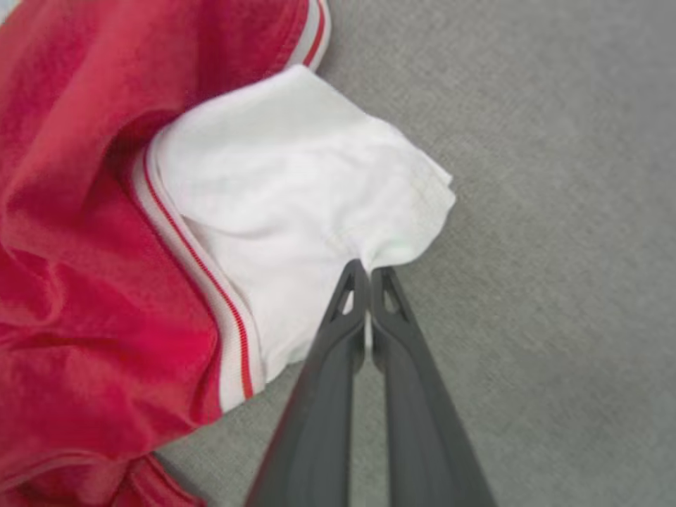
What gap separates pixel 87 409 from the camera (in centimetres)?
13.6

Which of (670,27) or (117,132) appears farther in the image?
(670,27)

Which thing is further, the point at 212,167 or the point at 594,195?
the point at 594,195

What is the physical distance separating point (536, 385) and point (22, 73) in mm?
248

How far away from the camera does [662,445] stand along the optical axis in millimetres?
150

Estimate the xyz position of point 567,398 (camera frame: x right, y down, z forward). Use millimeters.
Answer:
(107, 68, 150)

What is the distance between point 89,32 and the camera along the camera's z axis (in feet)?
0.42

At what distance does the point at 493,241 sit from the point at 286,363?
0.346 feet

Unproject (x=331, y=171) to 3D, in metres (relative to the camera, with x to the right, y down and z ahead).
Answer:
(-0.002, -0.031, 0.127)

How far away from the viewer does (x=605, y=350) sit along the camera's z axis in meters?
0.15

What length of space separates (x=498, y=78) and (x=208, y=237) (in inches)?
5.95

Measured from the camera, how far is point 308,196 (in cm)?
12.7

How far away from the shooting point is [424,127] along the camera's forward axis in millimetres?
156

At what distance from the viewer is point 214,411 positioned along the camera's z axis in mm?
143

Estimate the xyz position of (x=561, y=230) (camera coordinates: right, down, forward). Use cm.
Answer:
(10.5, -1.1, 15.3)

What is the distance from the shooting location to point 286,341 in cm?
13.7

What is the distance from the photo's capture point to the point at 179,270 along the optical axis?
0.14 m

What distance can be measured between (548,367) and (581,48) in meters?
0.16

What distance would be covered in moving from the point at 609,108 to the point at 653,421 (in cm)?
15.6

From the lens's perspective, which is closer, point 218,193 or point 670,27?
point 218,193

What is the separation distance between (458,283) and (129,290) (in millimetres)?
134
